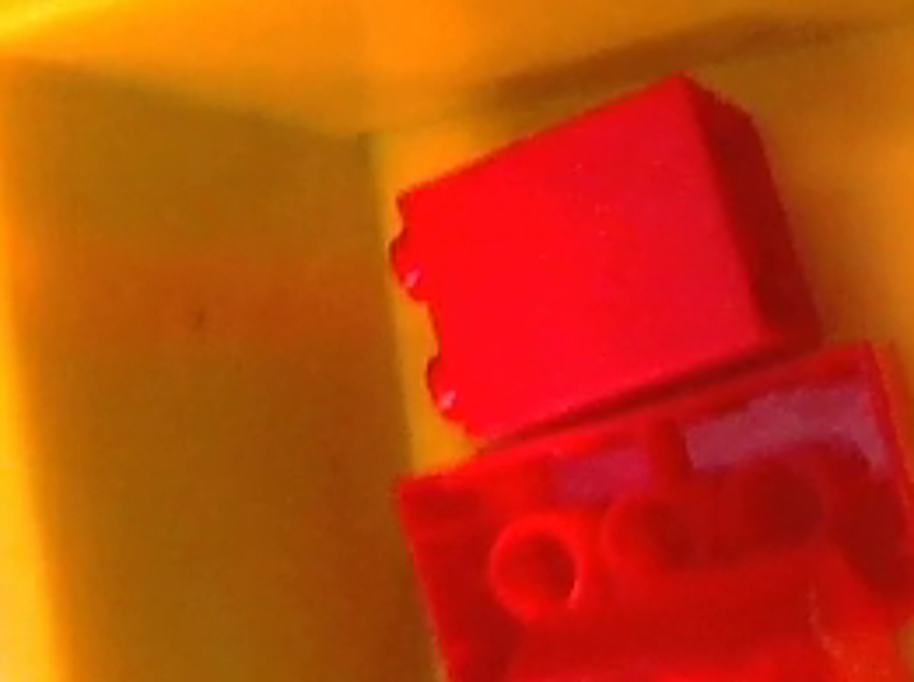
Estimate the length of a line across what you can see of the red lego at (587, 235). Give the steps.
Real size ≈ 3.2 cm
Opposite edges: (555, 128), (635, 392)
Apparent size = √((635 − 555)² + (392 − 128)²) = 276 px
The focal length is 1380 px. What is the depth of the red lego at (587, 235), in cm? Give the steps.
Depth = focal length × real size ÷ apparent size = 1380 × 3.2 ÷ 276 = 16.0 cm
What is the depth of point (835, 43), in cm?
17.3
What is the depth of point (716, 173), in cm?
15.2
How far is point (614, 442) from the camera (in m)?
0.166
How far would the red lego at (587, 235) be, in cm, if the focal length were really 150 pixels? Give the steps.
Depth = focal length × real size ÷ apparent size = 150 × 3.2 ÷ 276 = 1.7 cm
